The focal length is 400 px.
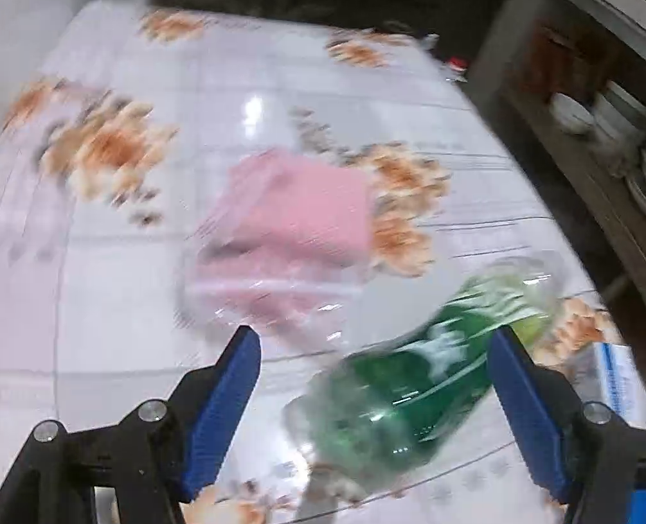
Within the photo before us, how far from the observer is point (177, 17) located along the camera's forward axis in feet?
1.524

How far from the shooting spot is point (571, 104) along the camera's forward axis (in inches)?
30.81

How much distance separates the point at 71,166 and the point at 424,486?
0.341 m

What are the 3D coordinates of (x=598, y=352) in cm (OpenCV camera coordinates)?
(20.7, 7.3, 24.4)

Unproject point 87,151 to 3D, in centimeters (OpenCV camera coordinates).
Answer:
(-20.1, -8.8, 28.3)

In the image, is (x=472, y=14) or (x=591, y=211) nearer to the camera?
(x=591, y=211)

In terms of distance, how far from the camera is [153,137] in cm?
31.6

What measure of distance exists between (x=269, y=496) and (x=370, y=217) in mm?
194

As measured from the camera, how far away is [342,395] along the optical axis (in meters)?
0.177

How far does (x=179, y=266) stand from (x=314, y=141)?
181mm

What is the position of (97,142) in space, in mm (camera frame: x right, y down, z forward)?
(-198, -99, 292)

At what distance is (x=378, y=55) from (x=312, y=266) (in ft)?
1.359

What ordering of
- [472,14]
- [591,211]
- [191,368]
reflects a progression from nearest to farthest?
[191,368] → [591,211] → [472,14]

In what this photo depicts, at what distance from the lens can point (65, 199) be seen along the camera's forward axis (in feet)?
0.826

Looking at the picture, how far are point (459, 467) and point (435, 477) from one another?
18 millimetres

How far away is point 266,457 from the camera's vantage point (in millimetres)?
196

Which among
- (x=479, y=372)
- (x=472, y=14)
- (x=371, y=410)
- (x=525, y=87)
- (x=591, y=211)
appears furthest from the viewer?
(x=472, y=14)

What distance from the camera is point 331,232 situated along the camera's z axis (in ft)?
0.857

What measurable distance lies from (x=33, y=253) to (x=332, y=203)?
0.217m

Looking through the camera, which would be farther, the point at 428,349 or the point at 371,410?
the point at 428,349

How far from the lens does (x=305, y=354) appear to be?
0.239 meters

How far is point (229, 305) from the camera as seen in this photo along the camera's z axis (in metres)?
0.224

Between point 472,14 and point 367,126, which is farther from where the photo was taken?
point 472,14
